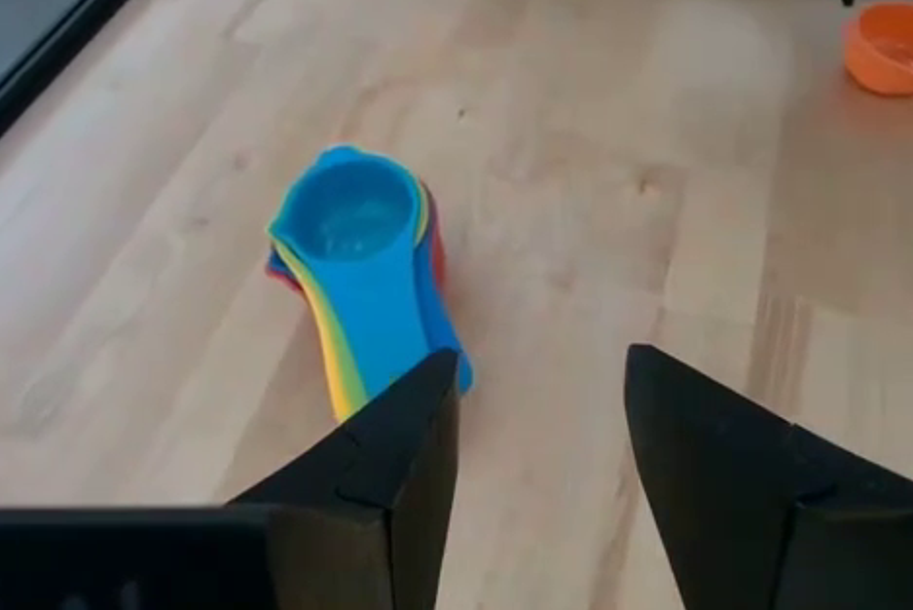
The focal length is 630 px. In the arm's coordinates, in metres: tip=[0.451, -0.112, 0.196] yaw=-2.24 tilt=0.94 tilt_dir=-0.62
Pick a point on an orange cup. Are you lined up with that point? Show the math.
Orange cup: at (908, 41)
Where the gripper would land if lowered vertically: (548, 569)
Gap right in the picture ~ 0.237 m
Gap up in the picture ~ 0.286 m
Picture right, in the arm's axes = (cos(yaw), sin(yaw)) = (cos(-2.24), sin(-2.24)) = (-0.620, -0.784)
Picture up, in the arm's axes = (-sin(yaw), cos(yaw)) = (0.784, -0.620)
Move = gap right * picture right + gap up * picture up = 0.237 * (-0.620, -0.784) + 0.286 * (0.784, -0.620) = (0.077, -0.363) m
Target = tip + move = (0.451, -0.112) + (0.077, -0.363) = (0.528, -0.475) m
Distance to move = sqrt(0.077**2 + (-0.363)**2) = 0.371 m
Lined up (within 0.02 m)? 0.371 >= 0.02, so no
